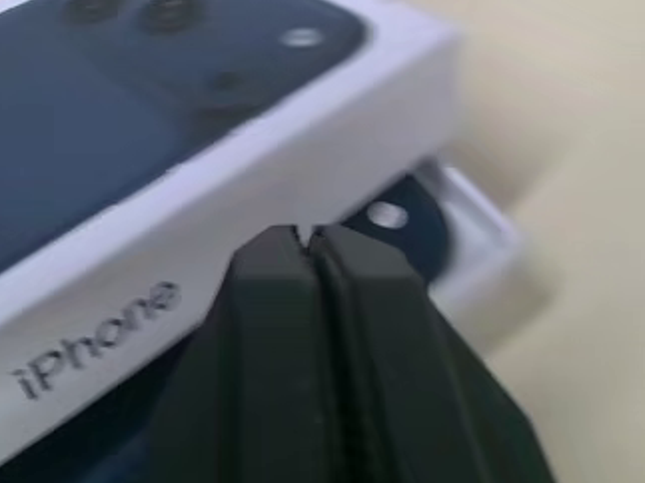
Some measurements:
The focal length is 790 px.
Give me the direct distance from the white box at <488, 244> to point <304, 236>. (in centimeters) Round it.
Close to 4 centimeters.
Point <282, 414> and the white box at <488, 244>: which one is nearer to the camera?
Point <282, 414>.
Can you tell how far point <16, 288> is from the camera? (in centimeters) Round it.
Depth: 10 centimeters.
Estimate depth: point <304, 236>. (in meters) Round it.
Its depth is about 0.13 meters.
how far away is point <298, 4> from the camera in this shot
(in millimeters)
Depth: 153 millimeters.
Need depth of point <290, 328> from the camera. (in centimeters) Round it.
Point <290, 328> sits about 7 centimeters away.
